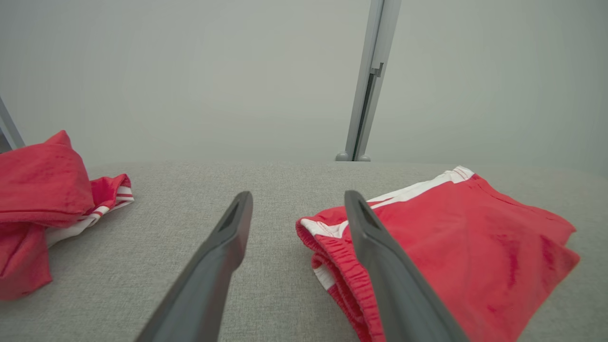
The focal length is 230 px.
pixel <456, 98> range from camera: 643 millimeters.
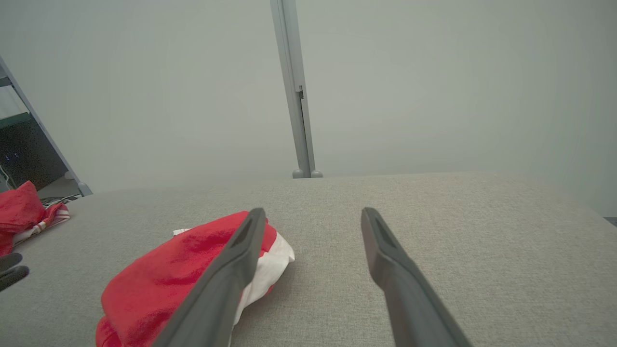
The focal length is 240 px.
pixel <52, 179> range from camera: 1797 millimeters.
